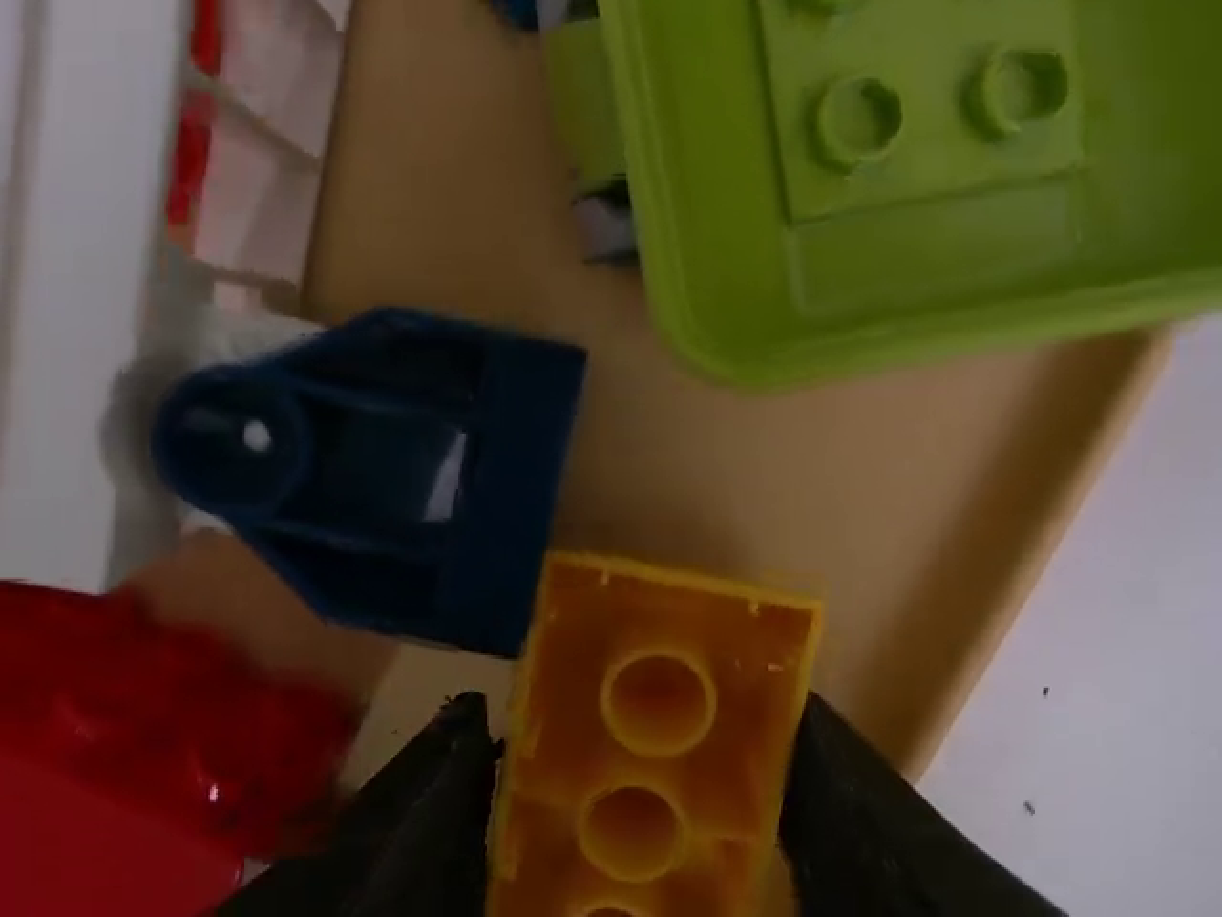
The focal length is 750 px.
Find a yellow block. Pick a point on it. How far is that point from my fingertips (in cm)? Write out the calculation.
Where the fingertips would meet: pixel (631, 736), depth ~ 9.5 cm
Yellow block: pixel (726, 803), depth ~ 8.3 cm
Ahead = object depth - fingertip depth = 8.3 - 9.5 = -1.2 cm
Right of the fingertips ~ 1.1 cm
Down from the fingertips ~ 0.3 cm
Distance = sqrt(ahead**2 + right**2 + down**2) = sqrt((-1.2)**2 + 1.1**2 + 0.3**2) = 1.7 cm
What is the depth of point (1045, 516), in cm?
9.7
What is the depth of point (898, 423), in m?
0.099
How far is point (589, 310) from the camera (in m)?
0.100
